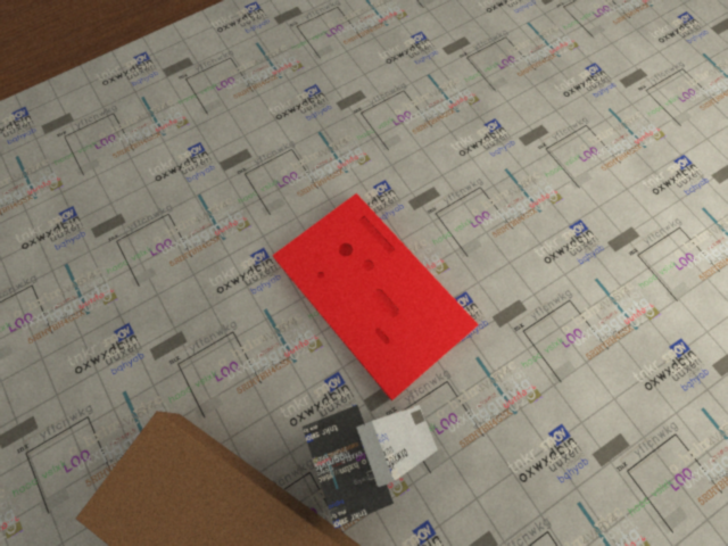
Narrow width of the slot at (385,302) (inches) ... 0.5
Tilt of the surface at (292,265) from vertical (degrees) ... 90
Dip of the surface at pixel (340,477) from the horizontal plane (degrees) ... 0
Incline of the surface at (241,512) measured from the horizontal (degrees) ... 0
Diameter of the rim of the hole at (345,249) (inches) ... 0.6
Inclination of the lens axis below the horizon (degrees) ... 71
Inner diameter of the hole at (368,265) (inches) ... 0.5
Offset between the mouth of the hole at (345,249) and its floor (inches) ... 0.4
